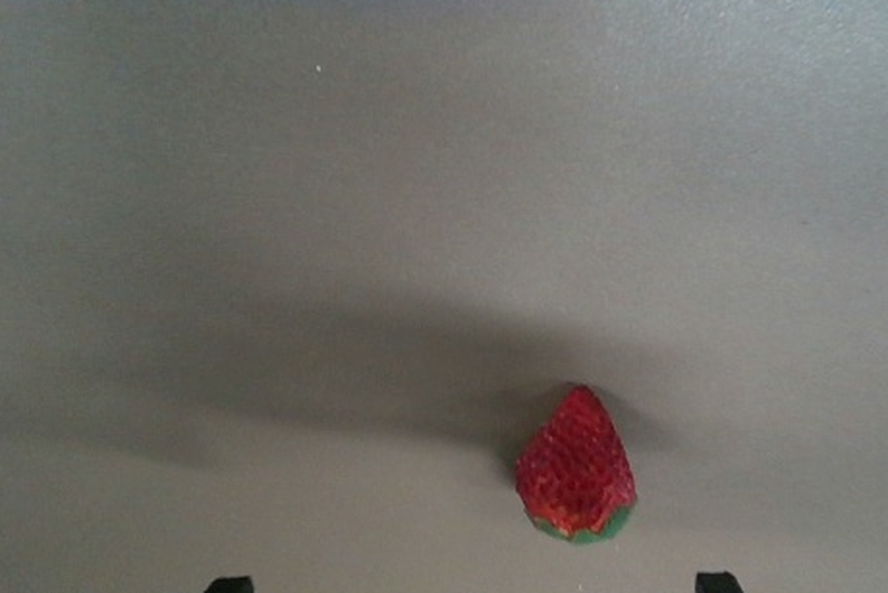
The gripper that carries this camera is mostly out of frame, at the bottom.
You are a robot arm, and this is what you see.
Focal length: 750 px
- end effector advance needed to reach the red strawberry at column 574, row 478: 2.5 cm
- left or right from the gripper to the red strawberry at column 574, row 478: right
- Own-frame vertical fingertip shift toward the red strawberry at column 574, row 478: up
